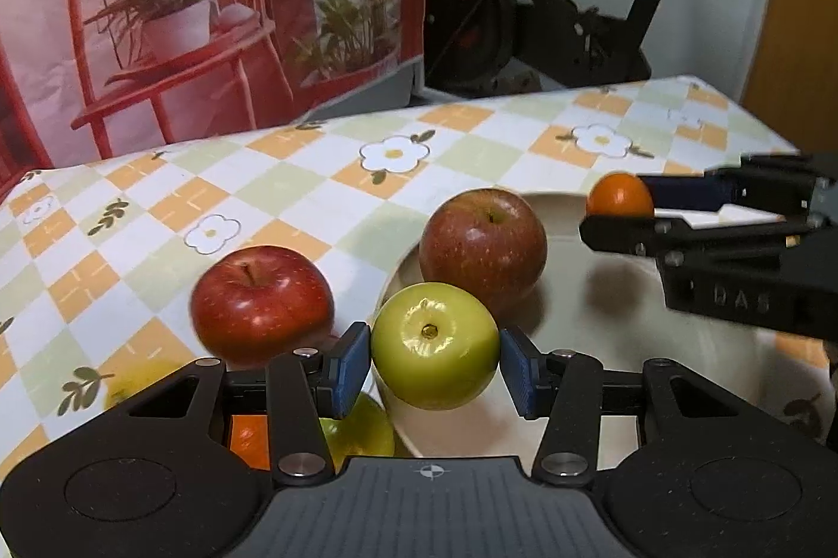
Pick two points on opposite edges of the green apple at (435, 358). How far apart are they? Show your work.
Actual size ≈ 4.4 cm
Edge pixels: (435, 282), (435, 410)
Size in the image = 410 - 282 = 128 px
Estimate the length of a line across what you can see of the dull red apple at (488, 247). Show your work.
Actual size ≈ 6.0 cm
Edge pixels: (432, 215), (540, 277)
Size in the image = sqrt((540 - 432)^2 + (277 - 215)^2) = 125 px
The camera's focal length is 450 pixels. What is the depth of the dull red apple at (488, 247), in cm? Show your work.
Distance = focal length * actual size / size in the image = 450 * 6.0 / 125 = 21.6 cm
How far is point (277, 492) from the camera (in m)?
0.06
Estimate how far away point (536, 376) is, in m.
0.11
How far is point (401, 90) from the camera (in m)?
1.26
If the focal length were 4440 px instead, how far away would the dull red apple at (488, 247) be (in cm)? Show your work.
Distance = focal length * actual size / size in the image = 4440 * 6.0 / 125 = 213.1 cm
